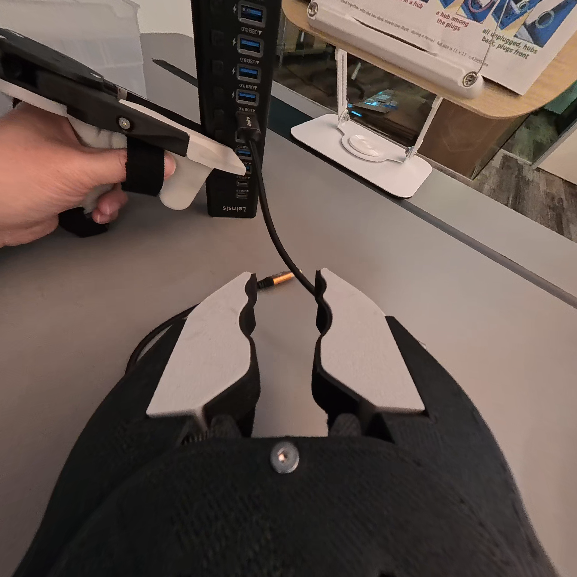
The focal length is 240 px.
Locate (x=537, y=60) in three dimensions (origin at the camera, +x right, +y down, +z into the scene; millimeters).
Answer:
(225, -206, 219)

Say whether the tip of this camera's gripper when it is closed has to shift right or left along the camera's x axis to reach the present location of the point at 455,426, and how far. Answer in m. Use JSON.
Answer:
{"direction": "right", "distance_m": 0.042}

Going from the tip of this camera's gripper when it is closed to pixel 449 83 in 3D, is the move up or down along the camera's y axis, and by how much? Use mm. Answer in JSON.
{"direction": "up", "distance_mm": 200}

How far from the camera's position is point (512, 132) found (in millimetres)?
1959

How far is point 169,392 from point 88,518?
2.7 cm

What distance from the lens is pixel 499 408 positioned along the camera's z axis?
199 mm

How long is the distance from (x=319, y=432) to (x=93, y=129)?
24.1 cm

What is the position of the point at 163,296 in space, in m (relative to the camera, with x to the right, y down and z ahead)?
(-0.100, 0.006, 0.194)

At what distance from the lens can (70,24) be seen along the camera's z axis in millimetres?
241

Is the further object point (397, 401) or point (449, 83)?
point (449, 83)

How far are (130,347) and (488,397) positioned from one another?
283 millimetres

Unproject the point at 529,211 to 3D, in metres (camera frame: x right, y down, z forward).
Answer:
(2.082, -0.665, 2.090)

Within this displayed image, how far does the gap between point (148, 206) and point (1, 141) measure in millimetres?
111

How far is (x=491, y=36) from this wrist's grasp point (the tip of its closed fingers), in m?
0.309

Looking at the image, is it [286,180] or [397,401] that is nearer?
[397,401]

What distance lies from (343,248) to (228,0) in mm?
202

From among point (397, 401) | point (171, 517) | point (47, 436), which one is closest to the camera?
point (171, 517)

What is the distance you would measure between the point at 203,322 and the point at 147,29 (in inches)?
137.05

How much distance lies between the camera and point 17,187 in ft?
0.459

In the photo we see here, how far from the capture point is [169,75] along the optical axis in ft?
1.409

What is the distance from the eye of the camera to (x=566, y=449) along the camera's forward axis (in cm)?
19.1

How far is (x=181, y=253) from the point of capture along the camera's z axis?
221mm

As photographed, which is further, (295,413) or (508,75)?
(508,75)

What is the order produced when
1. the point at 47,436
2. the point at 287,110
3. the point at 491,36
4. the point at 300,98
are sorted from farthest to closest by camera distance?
the point at 300,98, the point at 287,110, the point at 491,36, the point at 47,436

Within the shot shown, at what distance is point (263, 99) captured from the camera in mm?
175

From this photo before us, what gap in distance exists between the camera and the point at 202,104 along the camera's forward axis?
0.174 metres

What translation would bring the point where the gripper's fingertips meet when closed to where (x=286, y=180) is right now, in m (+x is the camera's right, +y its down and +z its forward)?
(-0.001, -0.136, 0.177)
